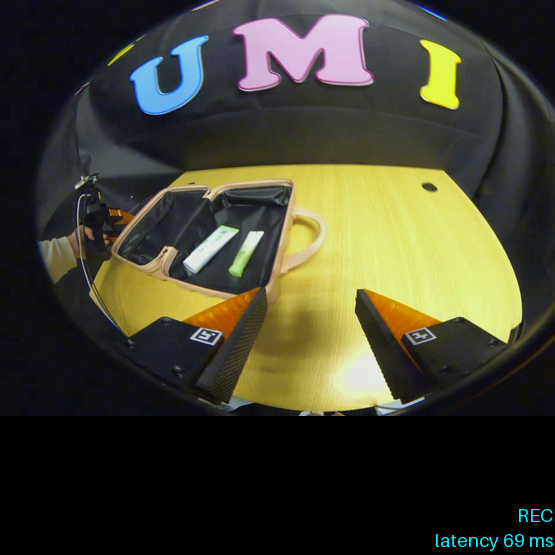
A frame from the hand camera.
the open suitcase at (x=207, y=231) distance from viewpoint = 427 millimeters.
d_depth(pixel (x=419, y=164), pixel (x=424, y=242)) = 215 millimeters.
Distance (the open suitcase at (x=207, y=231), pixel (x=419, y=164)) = 726 millimeters.
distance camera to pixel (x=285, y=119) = 488 millimeters.
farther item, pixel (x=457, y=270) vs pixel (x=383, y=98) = Pixel (x=383, y=98).
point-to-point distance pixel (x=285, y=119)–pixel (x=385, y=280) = 524 millimeters.
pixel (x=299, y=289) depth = 283 millimeters.
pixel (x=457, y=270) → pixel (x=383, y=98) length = 525 millimeters.
